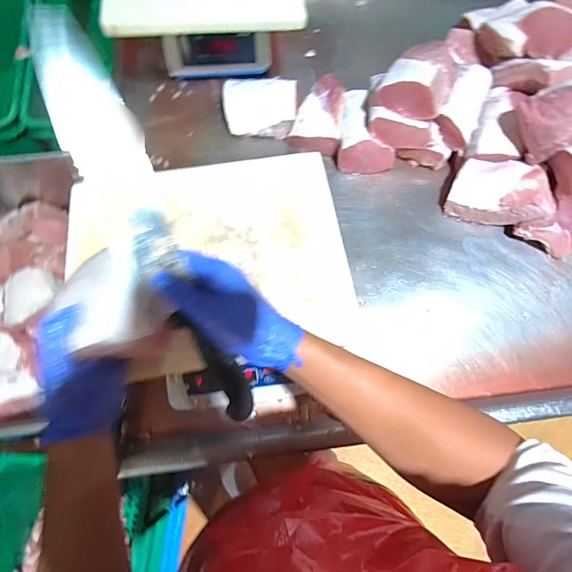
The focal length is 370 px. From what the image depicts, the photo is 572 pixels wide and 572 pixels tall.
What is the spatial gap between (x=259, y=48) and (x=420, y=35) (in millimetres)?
557

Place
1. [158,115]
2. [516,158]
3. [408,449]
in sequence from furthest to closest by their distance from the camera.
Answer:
[158,115] > [516,158] > [408,449]

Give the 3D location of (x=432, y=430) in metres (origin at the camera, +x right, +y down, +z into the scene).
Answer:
(0.120, 0.118, 0.300)

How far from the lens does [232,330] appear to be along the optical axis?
309 mm

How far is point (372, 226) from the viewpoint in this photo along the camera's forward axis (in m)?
0.732

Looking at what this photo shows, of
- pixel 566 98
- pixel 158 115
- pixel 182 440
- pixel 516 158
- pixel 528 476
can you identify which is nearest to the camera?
pixel 528 476

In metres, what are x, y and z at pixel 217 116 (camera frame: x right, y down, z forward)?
(-0.153, -0.380, 0.824)

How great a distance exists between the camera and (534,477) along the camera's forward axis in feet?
0.860

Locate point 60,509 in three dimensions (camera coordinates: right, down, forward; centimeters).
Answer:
(-19.6, 19.4, 31.9)

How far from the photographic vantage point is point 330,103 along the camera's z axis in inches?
30.56

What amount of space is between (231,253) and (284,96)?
455 mm

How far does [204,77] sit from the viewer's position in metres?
0.871

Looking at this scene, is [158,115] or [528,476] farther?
[158,115]

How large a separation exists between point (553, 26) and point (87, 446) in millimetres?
998

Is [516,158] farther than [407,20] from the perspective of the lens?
No

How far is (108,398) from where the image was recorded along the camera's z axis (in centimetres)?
38.2

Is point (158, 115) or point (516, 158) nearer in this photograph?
point (516, 158)

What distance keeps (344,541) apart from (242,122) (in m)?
0.767

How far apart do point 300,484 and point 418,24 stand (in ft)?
4.046

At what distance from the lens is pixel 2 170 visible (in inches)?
40.89

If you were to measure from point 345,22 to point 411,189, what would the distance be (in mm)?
604

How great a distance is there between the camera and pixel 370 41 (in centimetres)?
107.6

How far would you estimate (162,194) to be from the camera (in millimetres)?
542
